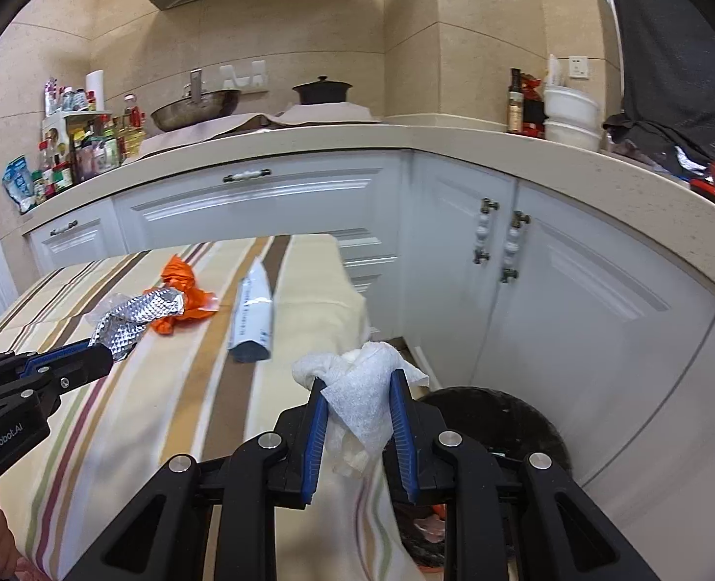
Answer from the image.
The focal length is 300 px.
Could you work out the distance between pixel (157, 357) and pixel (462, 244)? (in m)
~0.541m.
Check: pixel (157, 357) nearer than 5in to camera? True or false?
False.
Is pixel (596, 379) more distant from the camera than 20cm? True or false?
True.
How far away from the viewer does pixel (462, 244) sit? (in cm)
~56.7cm.
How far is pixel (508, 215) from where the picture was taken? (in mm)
~416mm.
